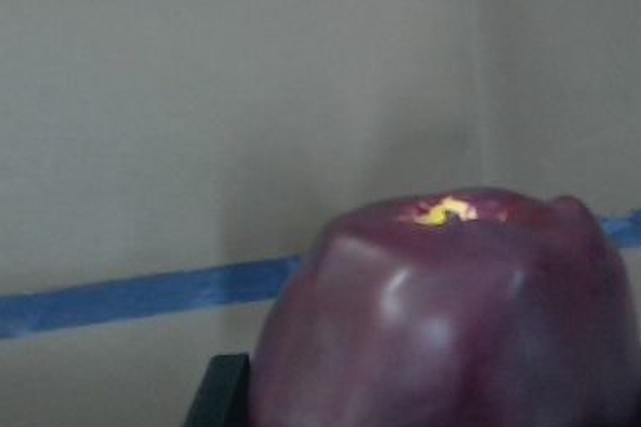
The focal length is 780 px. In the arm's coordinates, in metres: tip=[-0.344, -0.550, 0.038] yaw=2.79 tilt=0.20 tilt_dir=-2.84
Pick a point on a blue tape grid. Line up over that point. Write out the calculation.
Blue tape grid: pixel (27, 313)
Spot straight below the gripper: (436, 382)
Offset right in the picture ≈ -0.090 m
Offset up in the picture ≈ 0.010 m
Picture right, in the arm's axes = (cos(yaw), sin(yaw)) = (cos(2.79), sin(2.79)) = (-0.939, 0.344)
Picture up, in the arm's axes = (-sin(yaw), cos(yaw)) = (-0.344, -0.939)
Move = offset right · picture right + offset up · picture up = -0.090 · (-0.939, 0.344) + 0.010 · (-0.344, -0.939) = (0.081, -0.040) m
New position = tip + move = (-0.344, -0.550) + (0.081, -0.040) = (-0.263, -0.590) m
Length of the move = √(0.081² + (-0.040)²) = 0.090 m
Lined up to begin with (within 0.02 m)? 0.090 ≥ 0.02, so no
